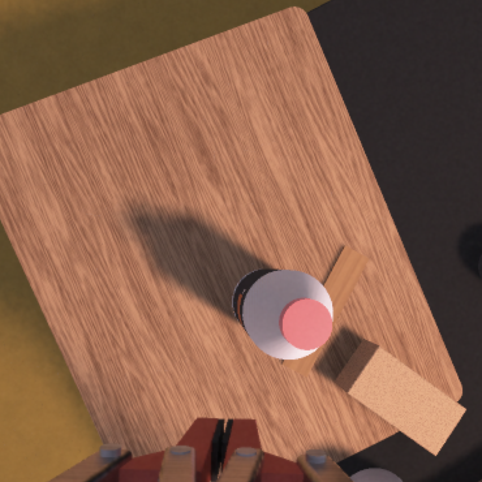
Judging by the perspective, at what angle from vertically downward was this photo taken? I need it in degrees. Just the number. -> 5
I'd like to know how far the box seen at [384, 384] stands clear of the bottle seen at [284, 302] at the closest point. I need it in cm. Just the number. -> 7.1
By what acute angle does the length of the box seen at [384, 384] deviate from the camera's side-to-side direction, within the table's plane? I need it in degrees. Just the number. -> 36
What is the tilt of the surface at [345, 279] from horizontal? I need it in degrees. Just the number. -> 0
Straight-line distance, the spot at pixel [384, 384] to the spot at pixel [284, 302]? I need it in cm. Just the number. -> 19.3
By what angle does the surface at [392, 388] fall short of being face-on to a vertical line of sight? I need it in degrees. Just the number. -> 0
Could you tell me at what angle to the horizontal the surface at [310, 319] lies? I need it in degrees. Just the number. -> 0
